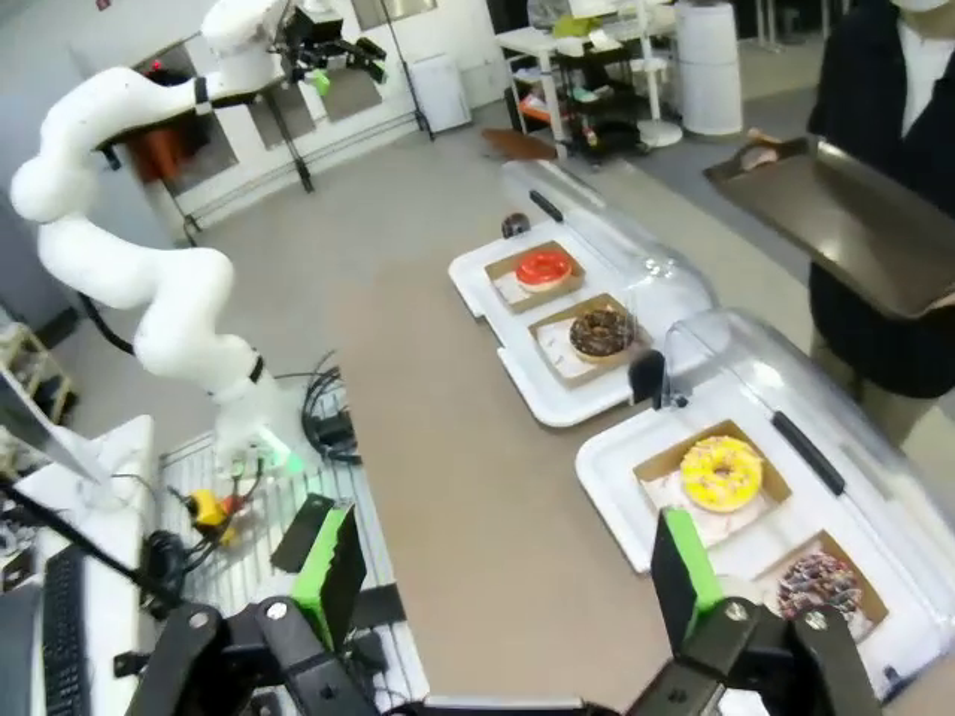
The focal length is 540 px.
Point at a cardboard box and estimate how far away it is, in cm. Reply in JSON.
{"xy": [502, 276], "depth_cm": 95.6}
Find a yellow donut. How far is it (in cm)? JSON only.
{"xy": [721, 469], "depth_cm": 57.1}
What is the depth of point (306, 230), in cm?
329.6
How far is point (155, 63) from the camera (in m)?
2.969
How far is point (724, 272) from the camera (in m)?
2.109
